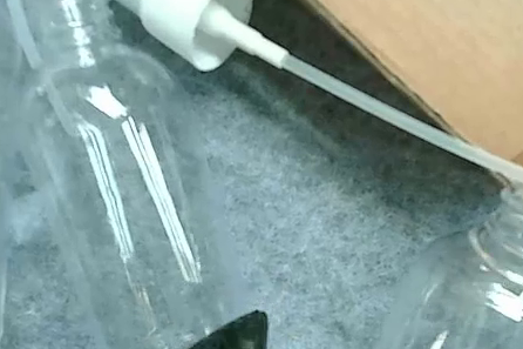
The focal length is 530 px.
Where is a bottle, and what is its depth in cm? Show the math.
Pixel: (117, 165)
Edges: (48, 201), (201, 141)
Size in the image = √((201 - 48)² + (201 - 141)²) = 164 px
Physical size ≈ 4.9 cm
Distance = focal length · physical size / size in the image = 530 · 4.9 / 164 = 15.8 cm
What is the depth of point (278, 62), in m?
0.129
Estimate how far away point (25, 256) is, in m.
0.160
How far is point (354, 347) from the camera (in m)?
0.173
